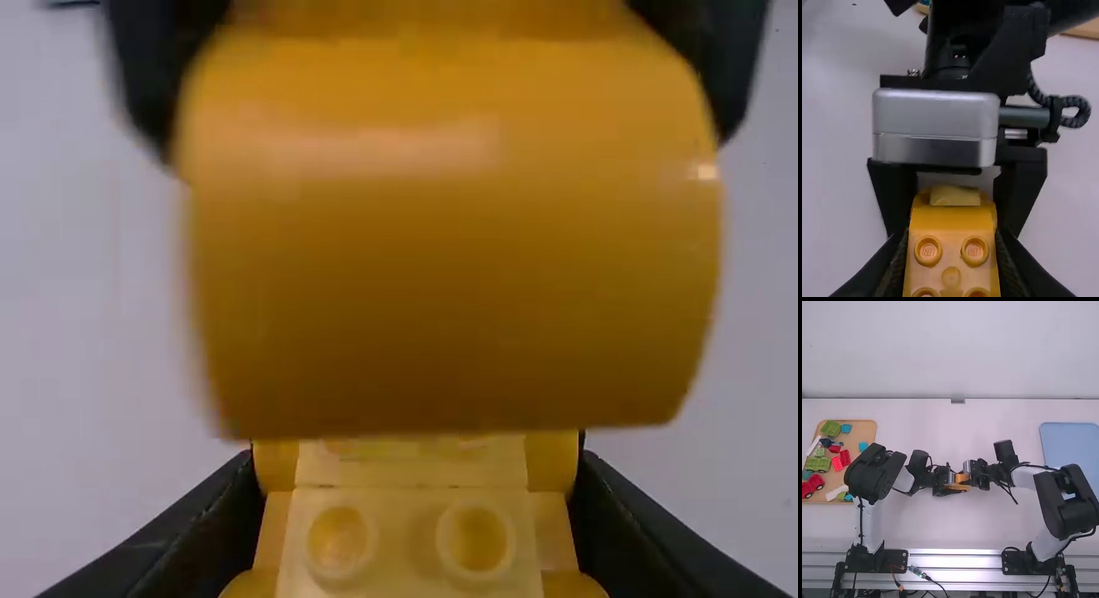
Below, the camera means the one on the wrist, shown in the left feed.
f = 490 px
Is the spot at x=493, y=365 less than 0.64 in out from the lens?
no
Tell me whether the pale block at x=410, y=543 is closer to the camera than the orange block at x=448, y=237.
no
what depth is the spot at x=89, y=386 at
5.1 in
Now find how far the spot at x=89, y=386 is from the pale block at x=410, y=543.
4.4 in
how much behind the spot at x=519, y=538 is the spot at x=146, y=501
1.8 in
